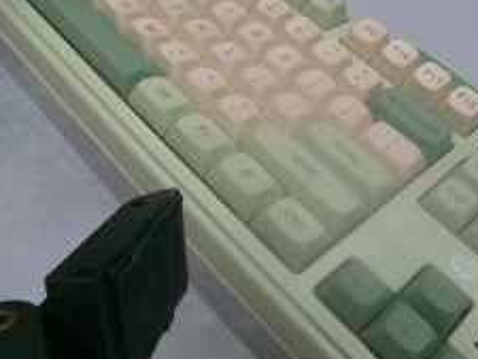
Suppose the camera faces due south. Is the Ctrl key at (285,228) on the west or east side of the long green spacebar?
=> west
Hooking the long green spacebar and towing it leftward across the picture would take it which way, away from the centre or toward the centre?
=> away from the centre
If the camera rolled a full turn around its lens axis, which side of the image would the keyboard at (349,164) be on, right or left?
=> right
